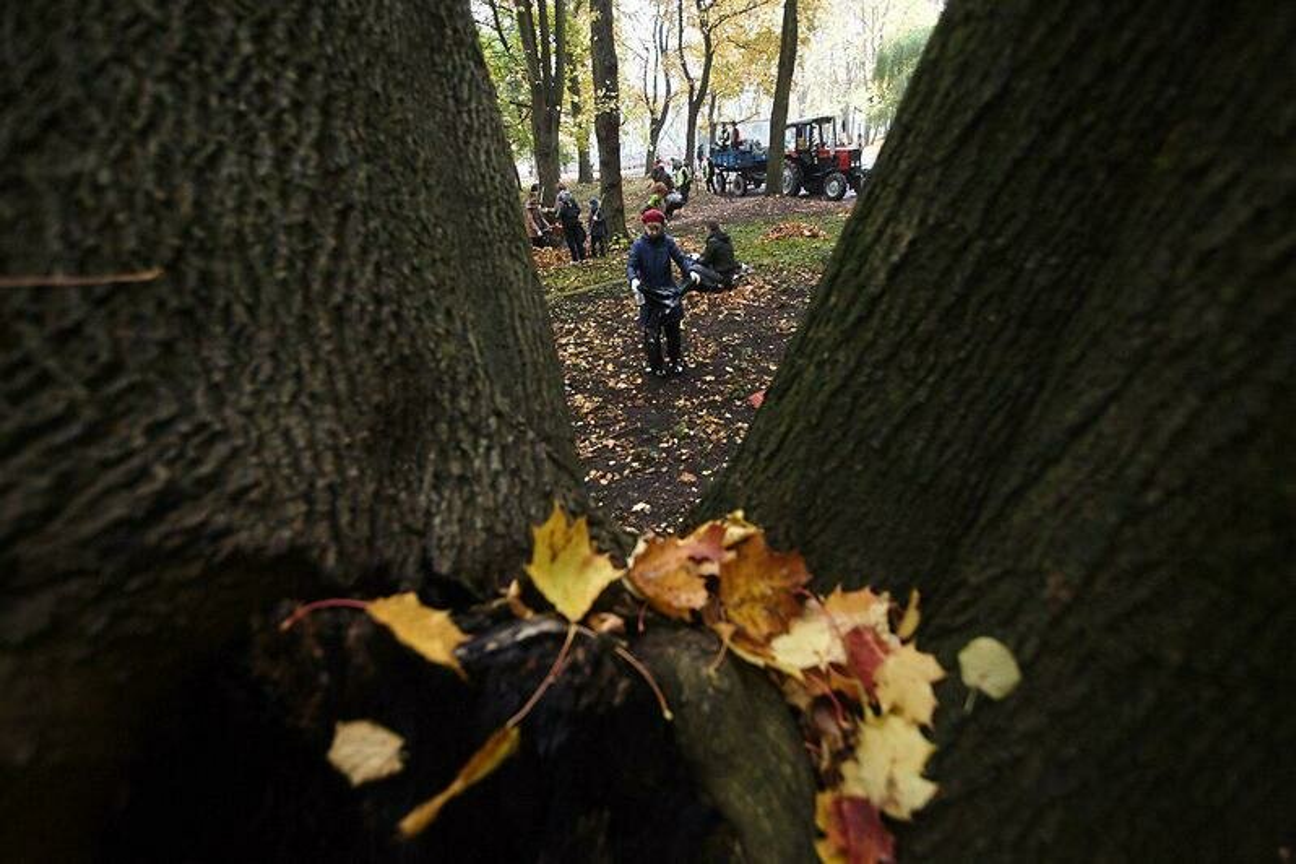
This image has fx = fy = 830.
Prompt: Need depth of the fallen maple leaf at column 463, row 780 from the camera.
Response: about 23.0 inches

